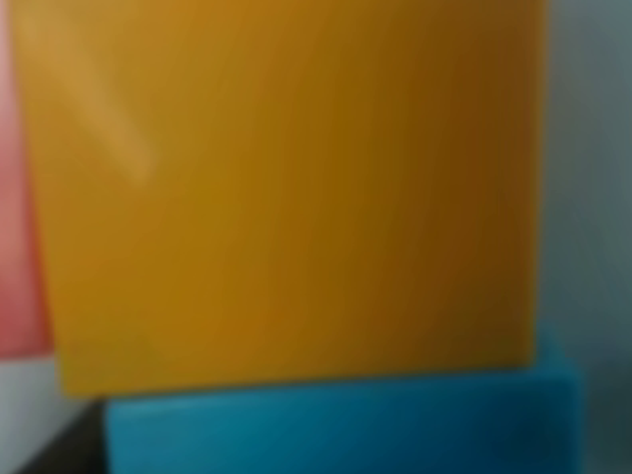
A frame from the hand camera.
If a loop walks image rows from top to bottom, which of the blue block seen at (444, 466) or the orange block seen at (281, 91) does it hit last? The blue block
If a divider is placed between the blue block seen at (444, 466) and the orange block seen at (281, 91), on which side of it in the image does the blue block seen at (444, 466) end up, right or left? Right
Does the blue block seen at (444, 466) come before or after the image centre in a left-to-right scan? After
